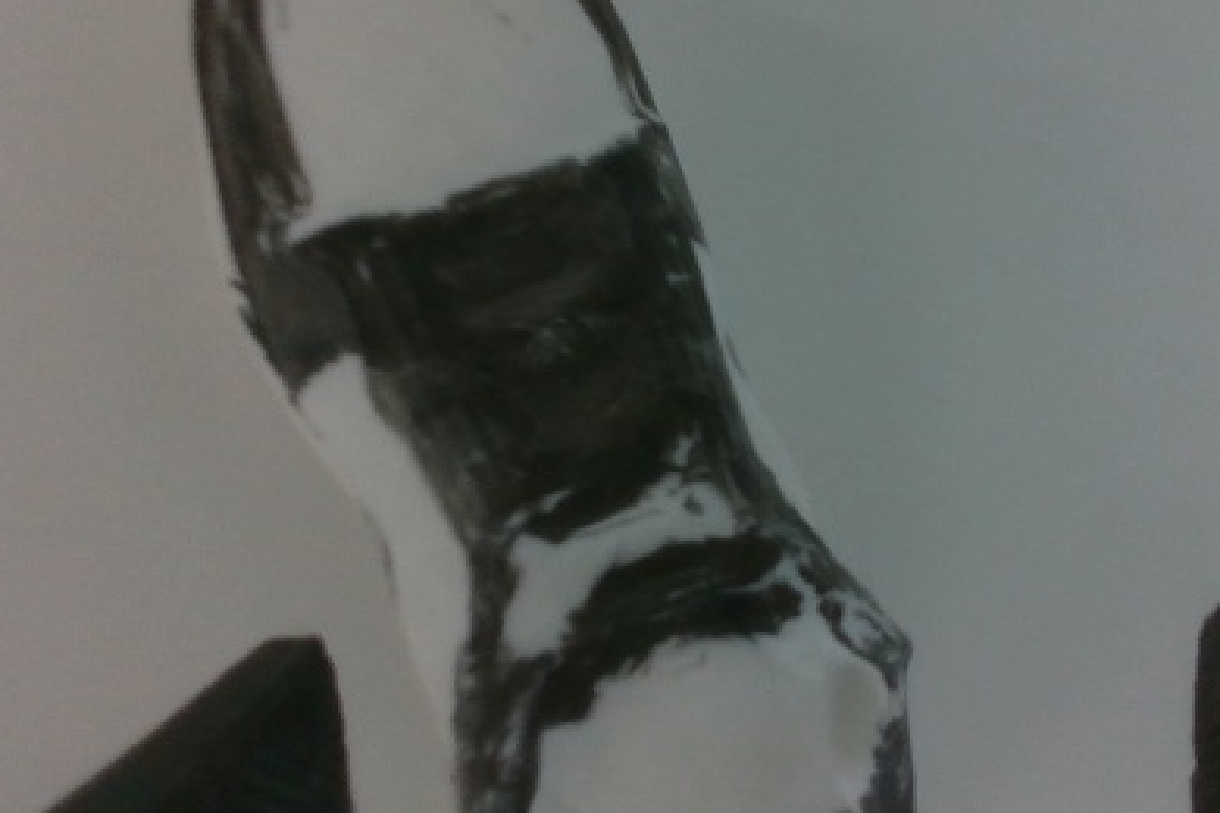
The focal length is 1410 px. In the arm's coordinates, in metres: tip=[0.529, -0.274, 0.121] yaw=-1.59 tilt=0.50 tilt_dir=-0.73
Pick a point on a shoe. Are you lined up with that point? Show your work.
Shoe: at (527, 420)
Going straight down, the gripper lands at: (752, 673)
Gap right in the image ≈ -0.017 m
Gap up in the image ≈ 0.024 m
Image right, in the arm's axes = (cos(yaw), sin(yaw)) = (cos(-1.59), sin(-1.59)) = (-0.019, -1.000)
Image up, in the arm's axes = (-sin(yaw), cos(yaw)) = (1.000, -0.019)
Move = gap right * image right + gap up * image up = -0.017 * (-0.019, -1.000) + 0.024 * (1.000, -0.019) = (0.024, 0.017) m
New position = tip + move = (0.529, -0.274) + (0.024, 0.017) = (0.553, -0.257) m
Length of the move = sqrt(0.024^2 + 0.017^2) = 0.029 m
Lined up (within 0.02 m)? 0.029 >= 0.02, so no
